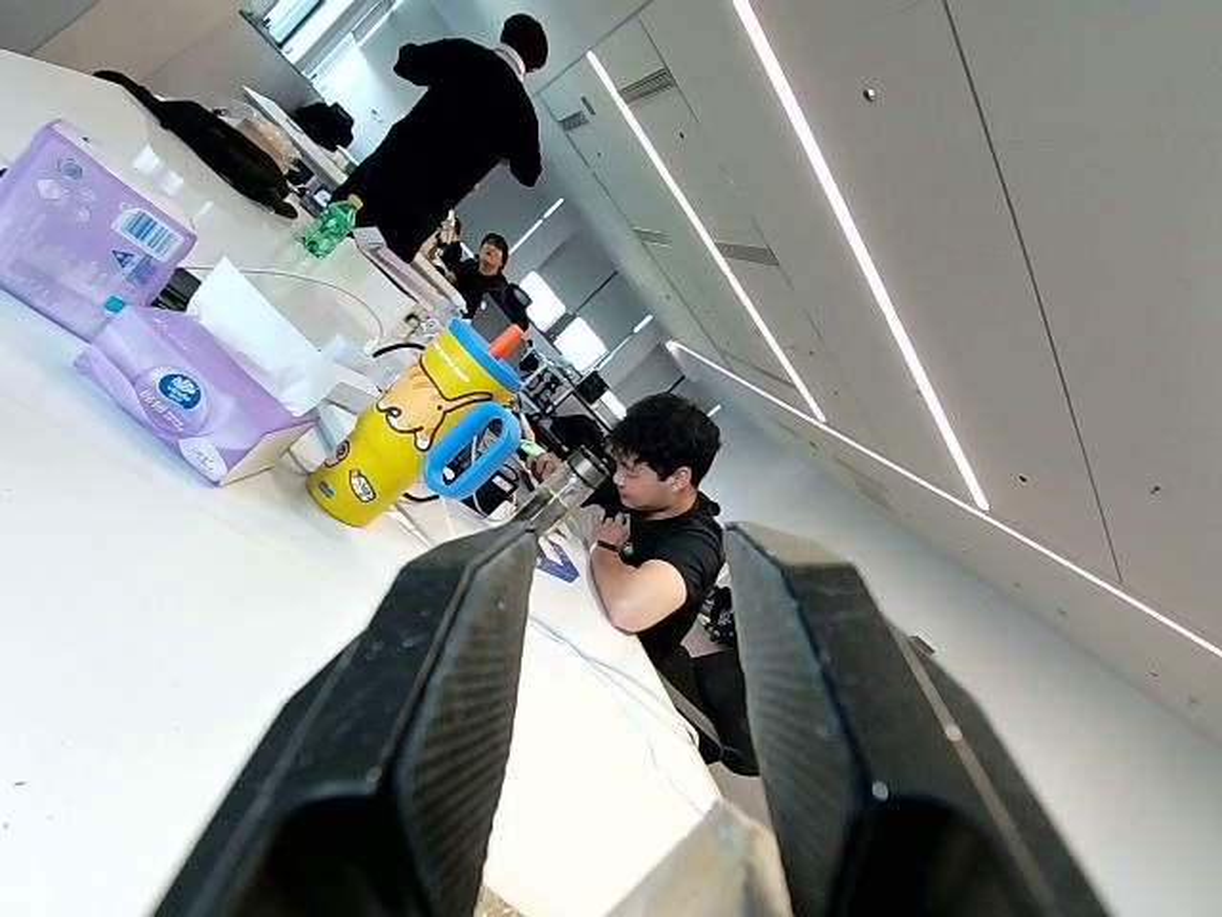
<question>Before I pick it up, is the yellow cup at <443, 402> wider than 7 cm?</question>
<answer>Yes.</answer>
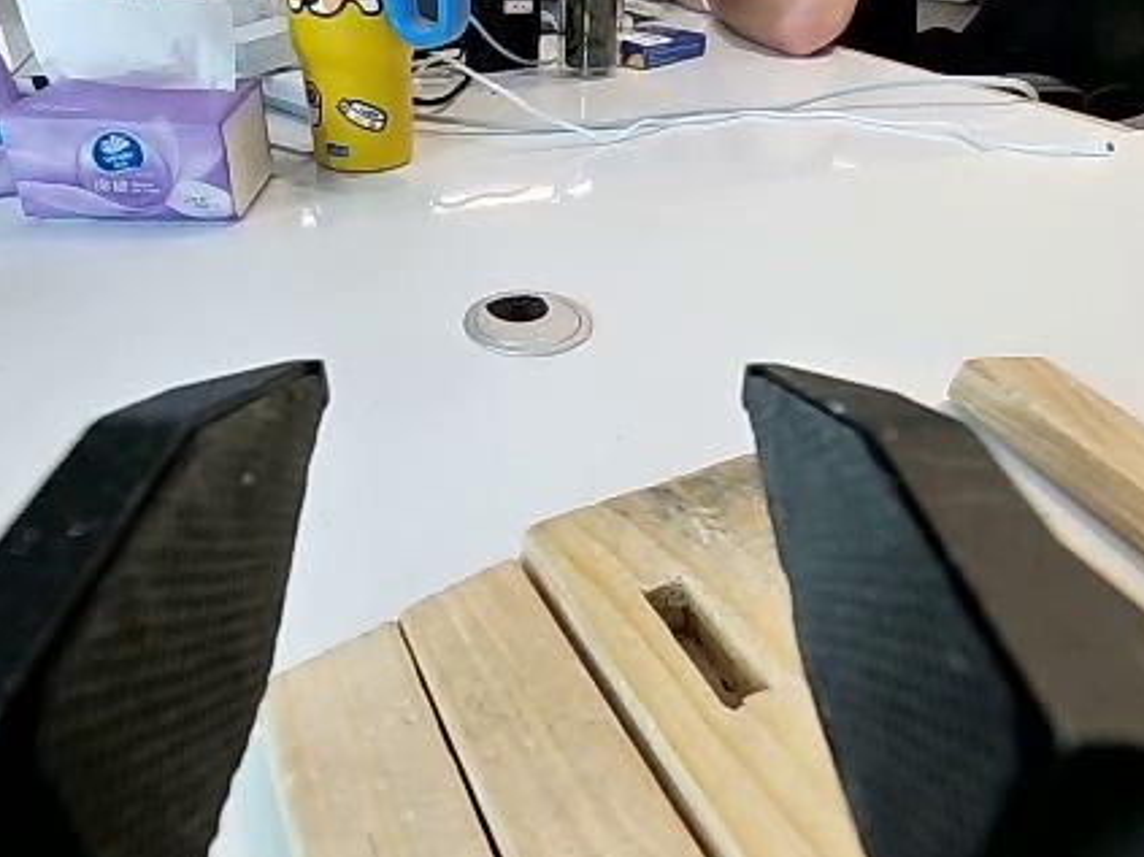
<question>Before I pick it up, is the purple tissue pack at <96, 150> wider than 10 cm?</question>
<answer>No.</answer>
